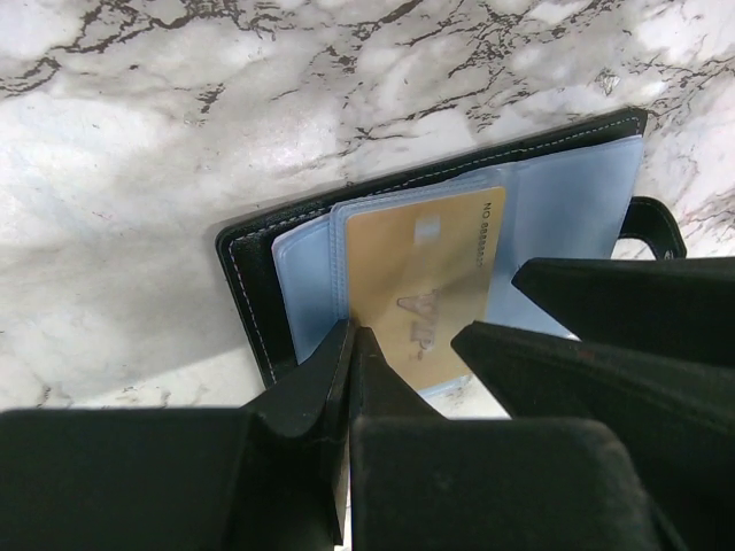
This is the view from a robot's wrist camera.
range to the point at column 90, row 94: 94 millimetres
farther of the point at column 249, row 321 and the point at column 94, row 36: The point at column 249, row 321
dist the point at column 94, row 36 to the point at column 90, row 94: 11 millimetres
